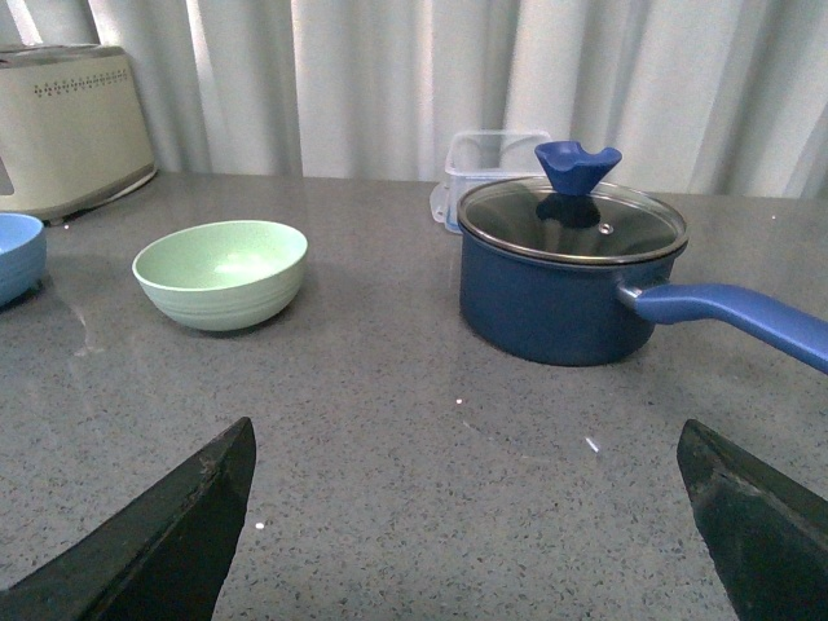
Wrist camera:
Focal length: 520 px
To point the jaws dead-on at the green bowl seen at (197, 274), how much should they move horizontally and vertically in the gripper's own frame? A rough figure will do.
20 centimetres to the left, 13 centimetres down

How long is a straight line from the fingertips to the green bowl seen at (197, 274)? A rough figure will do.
approx. 41 centimetres

